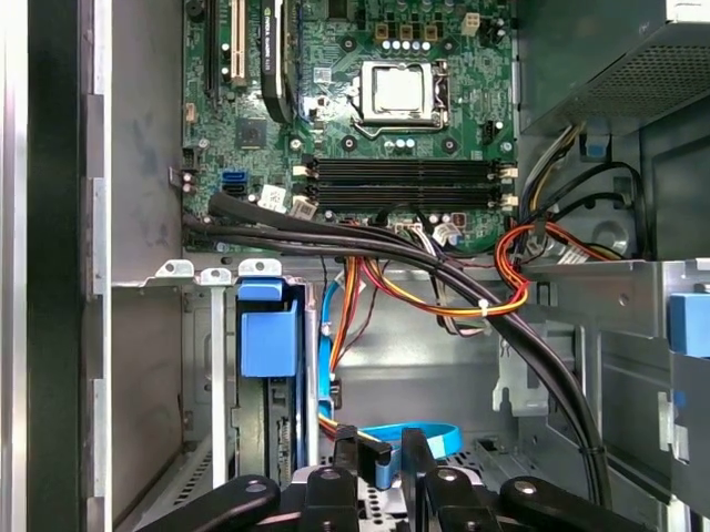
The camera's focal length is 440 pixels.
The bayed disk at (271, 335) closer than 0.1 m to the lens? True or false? false
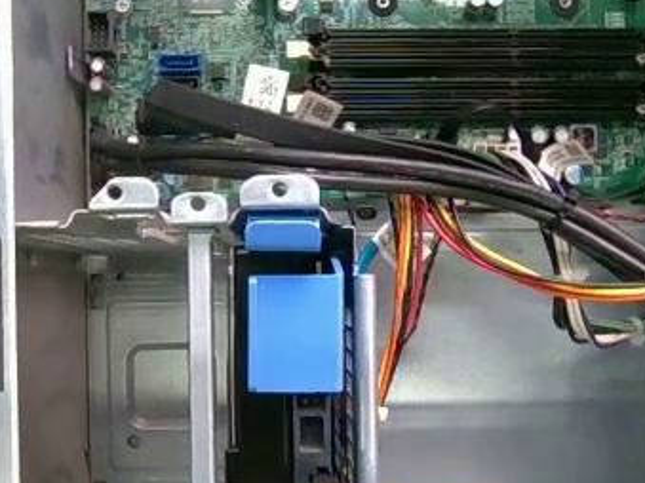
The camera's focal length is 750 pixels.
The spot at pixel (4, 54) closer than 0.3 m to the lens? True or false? true
